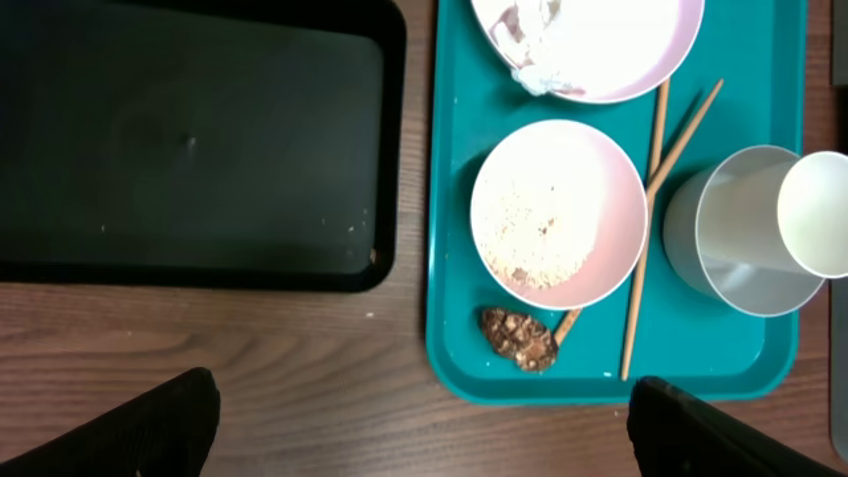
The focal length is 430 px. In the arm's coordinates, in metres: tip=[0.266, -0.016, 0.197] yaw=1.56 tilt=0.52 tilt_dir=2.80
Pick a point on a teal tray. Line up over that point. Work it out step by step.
Teal tray: at (720, 351)
Spot straight below the gripper: (368, 298)
Gap right in the picture ≈ 0.283 m
Gap up in the picture ≈ -0.047 m
Picture right, in the arm's axes = (cos(yaw), sin(yaw)) = (cos(1.56), sin(1.56)) = (0.011, 1.000)
Picture up, in the arm's axes = (-sin(yaw), cos(yaw)) = (-1.000, 0.011)
Move = gap right × picture right + gap up × picture up = 0.283 × (0.011, 1.000) + (-0.047) × (-1.000, 0.011) = (0.050, 0.282) m
Goal = tip + move = (0.266, -0.016) + (0.050, 0.282) = (0.316, 0.266) m
Length of the move = √(0.050² + 0.282²) = 0.286 m
Lined up before the move (within 0.02 m)? 0.286 ≥ 0.02, so no
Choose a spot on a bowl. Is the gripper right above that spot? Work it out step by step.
Bowl: at (554, 138)
Spot straight below the gripper: (368, 298)
Gap right in the picture ≈ 0.118 m
Gap up in the picture ≈ 0.107 m
Picture right, in the arm's axes = (cos(yaw), sin(yaw)) = (cos(1.56), sin(1.56)) = (0.011, 1.000)
Picture up, in the arm's axes = (-sin(yaw), cos(yaw)) = (-1.000, 0.011)
Move = gap right × picture right + gap up × picture up = 0.118 × (0.011, 1.000) + 0.107 × (-1.000, 0.011) = (-0.106, 0.119) m
Goal = tip + move = (0.266, -0.016) + (-0.106, 0.119) = (0.160, 0.103) m
Length of the move = √((-0.106)² + 0.119²) = 0.159 m
Lined up (within 0.02 m)? 0.159 ≥ 0.02, so no
